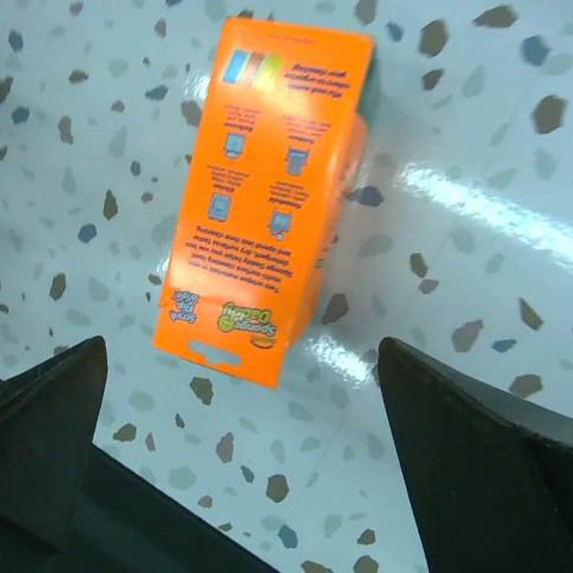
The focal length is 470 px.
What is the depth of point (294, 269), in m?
0.211
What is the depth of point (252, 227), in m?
0.215
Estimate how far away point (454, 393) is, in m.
0.097
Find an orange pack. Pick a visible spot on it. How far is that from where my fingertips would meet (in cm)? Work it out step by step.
Where the fingertips would meet: at (241, 350), depth ≈ 14.9 cm
Orange pack: at (282, 125), depth ≈ 20.7 cm
Ahead = object depth - fingertip depth = 20.7 - 14.9 = 5.8 cm
Right of the fingertips ≈ 1.8 cm
Down from the fingertips ≈ -9.2 cm
Distance = sqrt(ahead^2 + right^2 + down^2) = sqrt(5.8^2 + 1.8^2 + (-9.2)^2) = 11.0 cm
